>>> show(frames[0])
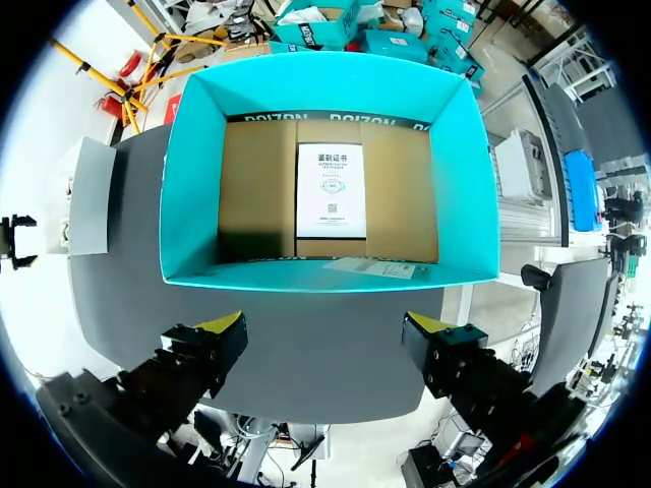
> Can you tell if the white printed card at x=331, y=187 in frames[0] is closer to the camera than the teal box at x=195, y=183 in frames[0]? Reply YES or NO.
NO
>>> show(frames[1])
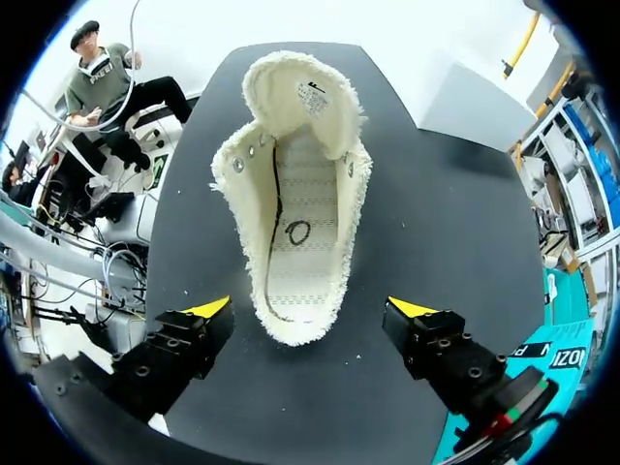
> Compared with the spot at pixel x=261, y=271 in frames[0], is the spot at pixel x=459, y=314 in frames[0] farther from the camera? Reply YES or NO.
YES
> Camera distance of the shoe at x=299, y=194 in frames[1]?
21.1 centimetres
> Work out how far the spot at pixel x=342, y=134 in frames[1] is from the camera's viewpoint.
12.2 centimetres
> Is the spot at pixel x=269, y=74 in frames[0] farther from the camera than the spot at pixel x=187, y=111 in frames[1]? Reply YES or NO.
NO
